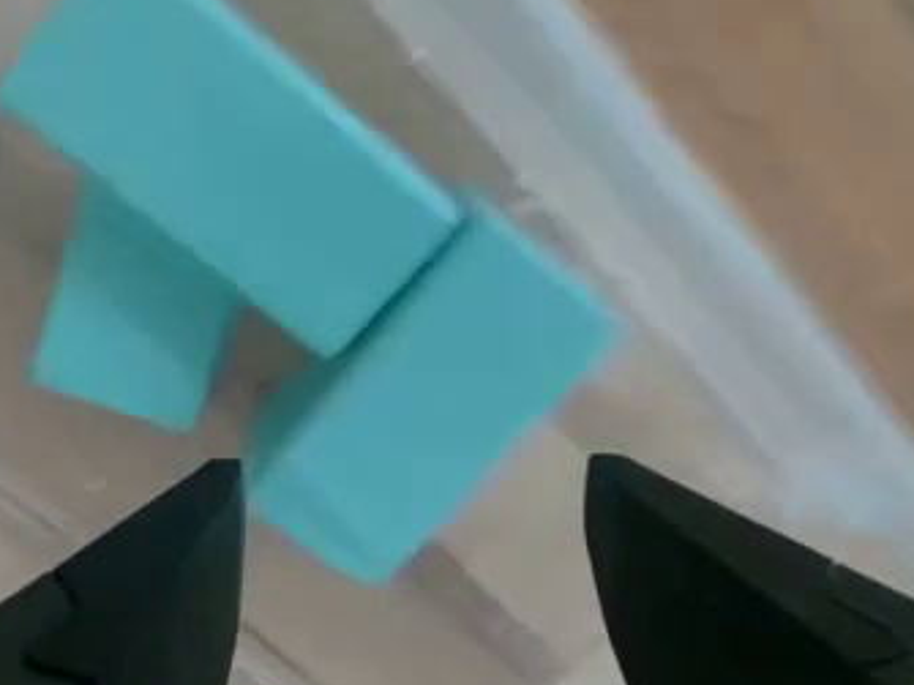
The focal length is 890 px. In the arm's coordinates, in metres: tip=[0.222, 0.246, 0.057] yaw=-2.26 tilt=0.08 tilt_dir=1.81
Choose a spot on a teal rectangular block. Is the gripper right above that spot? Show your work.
Teal rectangular block: at (383, 435)
Going straight down, the gripper lands at: (420, 378)
Gap right in the picture ≈ -0.006 m
Gap up in the picture ≈ -0.010 m
Picture right, in the arm's axes = (cos(yaw), sin(yaw)) = (cos(-2.26), sin(-2.26)) = (-0.636, -0.772)
Picture up, in the arm's axes = (-sin(yaw), cos(yaw)) = (0.772, -0.636)
Move = gap right × picture right + gap up × picture up = -0.006 × (-0.636, -0.772) + (-0.010) × (0.772, -0.636) = (-0.004, 0.011) m
New position = tip + move = (0.222, 0.246) + (-0.004, 0.011) = (0.218, 0.257) m
Length of the move = √((-0.004)² + 0.011²) = 0.012 m
Lined up (within 0.02 m)? 0.012 < 0.02, so yes
